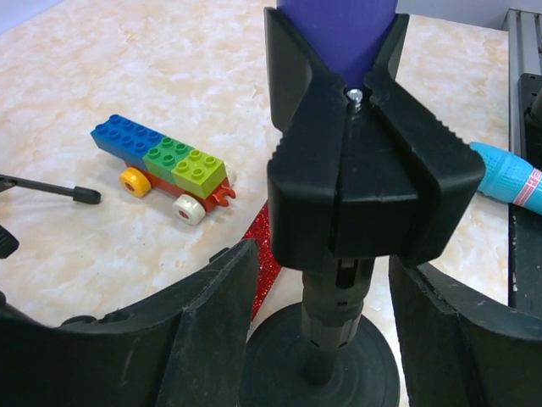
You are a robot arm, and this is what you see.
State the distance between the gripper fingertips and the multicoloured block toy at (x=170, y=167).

0.208 m

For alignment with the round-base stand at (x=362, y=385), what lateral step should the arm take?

0.028 m to the right

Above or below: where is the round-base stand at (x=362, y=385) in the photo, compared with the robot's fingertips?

below

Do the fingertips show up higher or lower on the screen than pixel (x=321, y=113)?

lower

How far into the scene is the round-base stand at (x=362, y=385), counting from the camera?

0.239 m

